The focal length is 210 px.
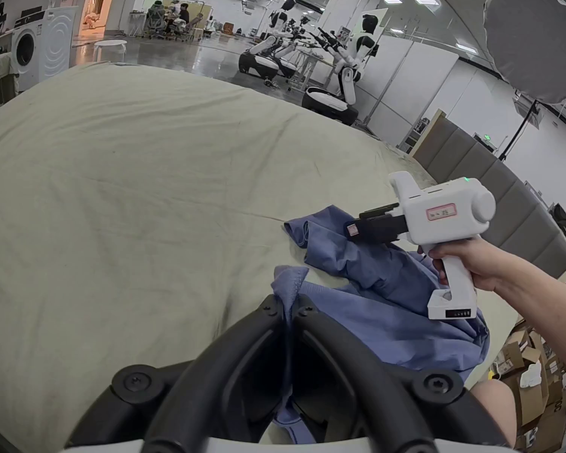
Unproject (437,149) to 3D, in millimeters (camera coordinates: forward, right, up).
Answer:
(991, 917, 431)

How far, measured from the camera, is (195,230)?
0.843 feet

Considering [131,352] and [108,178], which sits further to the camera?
[108,178]

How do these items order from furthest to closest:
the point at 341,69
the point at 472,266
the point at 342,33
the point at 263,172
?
1. the point at 342,33
2. the point at 341,69
3. the point at 263,172
4. the point at 472,266

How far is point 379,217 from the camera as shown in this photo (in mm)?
284

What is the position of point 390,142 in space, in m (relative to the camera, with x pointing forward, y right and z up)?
(2.718, 1.586, 1.210)

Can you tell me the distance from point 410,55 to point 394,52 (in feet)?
1.351

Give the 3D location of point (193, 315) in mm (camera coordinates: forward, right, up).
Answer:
(191, -89, -90)

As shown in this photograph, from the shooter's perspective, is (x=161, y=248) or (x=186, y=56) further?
(x=186, y=56)

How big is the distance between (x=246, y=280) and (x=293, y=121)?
61.2 centimetres

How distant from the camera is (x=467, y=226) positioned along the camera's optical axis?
6.93 inches

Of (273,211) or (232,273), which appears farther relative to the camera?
(273,211)

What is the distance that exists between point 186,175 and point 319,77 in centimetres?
555.3

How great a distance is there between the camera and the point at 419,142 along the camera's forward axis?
1.127m

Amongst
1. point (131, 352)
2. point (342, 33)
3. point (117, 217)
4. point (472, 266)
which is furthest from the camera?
point (342, 33)

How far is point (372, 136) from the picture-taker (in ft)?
3.472

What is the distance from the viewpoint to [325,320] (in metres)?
0.088

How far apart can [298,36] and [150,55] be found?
270.9 centimetres

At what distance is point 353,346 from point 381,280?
0.752 feet

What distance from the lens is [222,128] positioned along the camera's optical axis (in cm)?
45.9

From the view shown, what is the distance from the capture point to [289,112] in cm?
74.5

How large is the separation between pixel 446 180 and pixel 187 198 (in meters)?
1.246

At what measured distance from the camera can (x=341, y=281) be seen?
28.7 centimetres
